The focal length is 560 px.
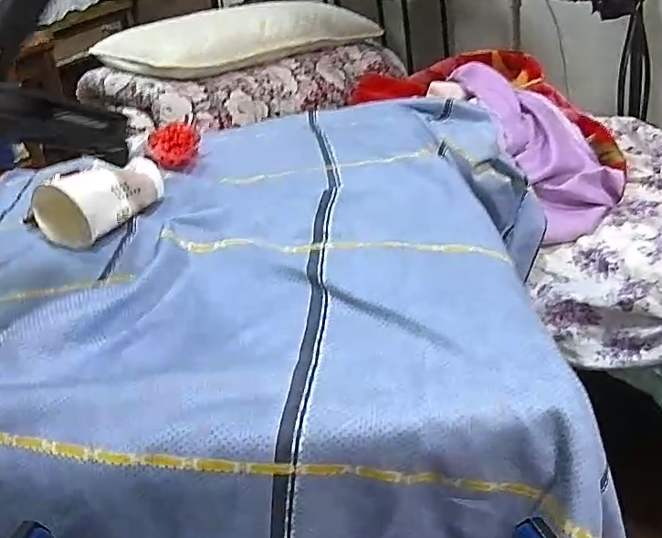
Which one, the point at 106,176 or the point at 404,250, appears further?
the point at 106,176

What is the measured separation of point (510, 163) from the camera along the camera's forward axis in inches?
24.42

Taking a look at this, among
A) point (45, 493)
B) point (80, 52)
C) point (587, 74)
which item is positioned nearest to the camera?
point (45, 493)

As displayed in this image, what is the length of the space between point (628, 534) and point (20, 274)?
0.778 m

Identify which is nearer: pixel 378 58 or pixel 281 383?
pixel 281 383

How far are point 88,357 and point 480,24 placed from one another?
1728 mm

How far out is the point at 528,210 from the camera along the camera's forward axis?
0.608 metres

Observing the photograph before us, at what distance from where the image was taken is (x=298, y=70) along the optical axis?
131.7 centimetres

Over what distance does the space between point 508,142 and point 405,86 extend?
23.33 inches

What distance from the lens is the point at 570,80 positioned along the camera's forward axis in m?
1.444

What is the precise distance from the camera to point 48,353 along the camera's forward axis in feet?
0.801

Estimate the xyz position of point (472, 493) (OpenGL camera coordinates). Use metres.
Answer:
(0.058, -0.088, -0.208)

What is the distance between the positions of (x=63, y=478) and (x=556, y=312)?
553mm

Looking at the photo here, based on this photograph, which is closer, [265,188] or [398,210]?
[398,210]

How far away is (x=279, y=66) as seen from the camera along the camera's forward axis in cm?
130.0

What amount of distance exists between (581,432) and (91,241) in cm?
32.1

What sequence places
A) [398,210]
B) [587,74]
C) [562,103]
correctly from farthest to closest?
[587,74], [562,103], [398,210]

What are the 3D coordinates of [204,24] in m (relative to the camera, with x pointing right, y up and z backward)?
(-0.293, 0.616, -1.277)

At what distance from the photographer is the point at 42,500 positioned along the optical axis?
19.8cm

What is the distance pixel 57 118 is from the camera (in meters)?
0.257

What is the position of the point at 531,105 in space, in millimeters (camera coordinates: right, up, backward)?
(296, 250, -777)

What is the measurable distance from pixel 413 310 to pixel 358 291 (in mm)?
30

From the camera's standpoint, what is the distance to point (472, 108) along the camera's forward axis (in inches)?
25.01
